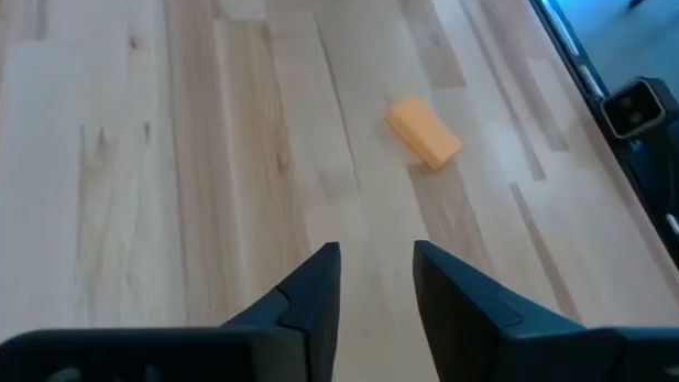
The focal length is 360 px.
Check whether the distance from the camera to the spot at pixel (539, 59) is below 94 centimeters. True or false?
True
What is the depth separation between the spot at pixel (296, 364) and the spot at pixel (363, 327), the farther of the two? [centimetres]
16.9
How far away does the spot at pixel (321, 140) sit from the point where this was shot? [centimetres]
27.1
